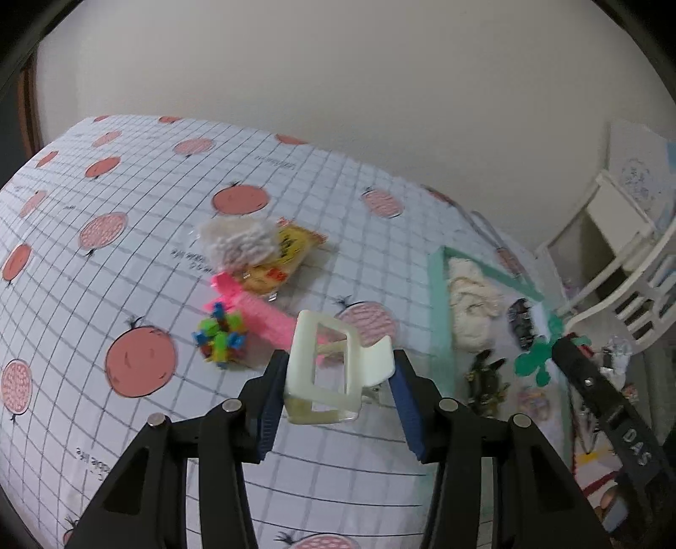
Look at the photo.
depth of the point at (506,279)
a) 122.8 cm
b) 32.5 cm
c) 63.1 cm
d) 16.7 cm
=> b) 32.5 cm
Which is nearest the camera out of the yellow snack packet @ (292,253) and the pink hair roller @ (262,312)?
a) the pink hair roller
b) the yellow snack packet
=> a) the pink hair roller
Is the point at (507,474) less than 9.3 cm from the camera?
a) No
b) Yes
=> b) Yes
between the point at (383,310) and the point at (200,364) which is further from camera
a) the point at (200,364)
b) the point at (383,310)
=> b) the point at (383,310)
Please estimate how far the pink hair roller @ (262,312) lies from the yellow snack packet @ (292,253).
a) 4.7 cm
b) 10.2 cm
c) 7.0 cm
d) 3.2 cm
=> c) 7.0 cm
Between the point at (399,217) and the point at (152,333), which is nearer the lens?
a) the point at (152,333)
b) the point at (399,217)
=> a) the point at (152,333)
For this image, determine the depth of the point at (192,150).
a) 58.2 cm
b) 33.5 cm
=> b) 33.5 cm
